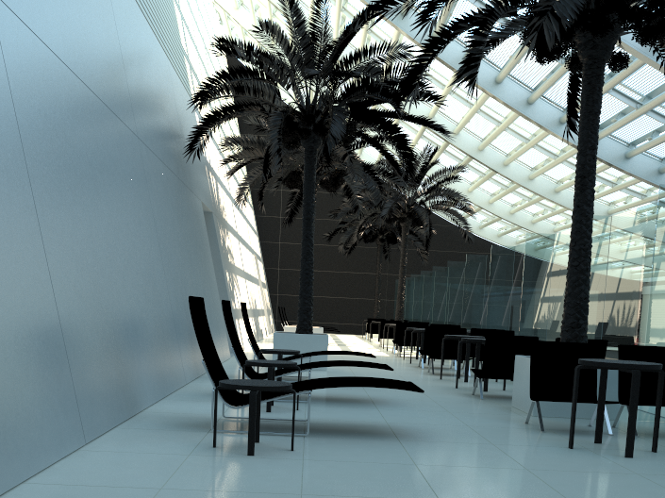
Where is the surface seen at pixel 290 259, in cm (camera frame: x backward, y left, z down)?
(-4020, 200, 55)

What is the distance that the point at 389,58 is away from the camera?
15.8 m

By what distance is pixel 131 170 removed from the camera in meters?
10.2

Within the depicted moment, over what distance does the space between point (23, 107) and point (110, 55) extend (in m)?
4.30

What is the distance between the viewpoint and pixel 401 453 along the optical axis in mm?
6281

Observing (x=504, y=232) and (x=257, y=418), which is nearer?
(x=257, y=418)

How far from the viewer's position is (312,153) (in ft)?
51.4

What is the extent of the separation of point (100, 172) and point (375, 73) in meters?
6.61

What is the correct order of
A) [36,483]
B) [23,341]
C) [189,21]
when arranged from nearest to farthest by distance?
[36,483] < [23,341] < [189,21]

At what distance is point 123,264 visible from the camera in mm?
8622

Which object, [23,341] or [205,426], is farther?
[205,426]

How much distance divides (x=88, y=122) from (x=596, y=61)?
18.7 ft

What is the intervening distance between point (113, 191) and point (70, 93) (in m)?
1.28

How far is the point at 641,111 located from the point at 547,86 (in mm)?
2403

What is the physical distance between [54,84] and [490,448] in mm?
4837

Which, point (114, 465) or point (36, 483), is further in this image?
point (114, 465)

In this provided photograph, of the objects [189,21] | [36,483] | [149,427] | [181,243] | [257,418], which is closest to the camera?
[36,483]

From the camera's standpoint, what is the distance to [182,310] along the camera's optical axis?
39.2 ft

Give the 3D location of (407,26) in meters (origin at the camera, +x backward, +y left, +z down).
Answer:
(-21.91, -1.88, -5.40)

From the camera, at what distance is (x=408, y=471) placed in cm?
555

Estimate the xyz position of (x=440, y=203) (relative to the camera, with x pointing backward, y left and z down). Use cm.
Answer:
(-2823, -362, -147)

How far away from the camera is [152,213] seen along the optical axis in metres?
11.1

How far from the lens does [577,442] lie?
7290 millimetres
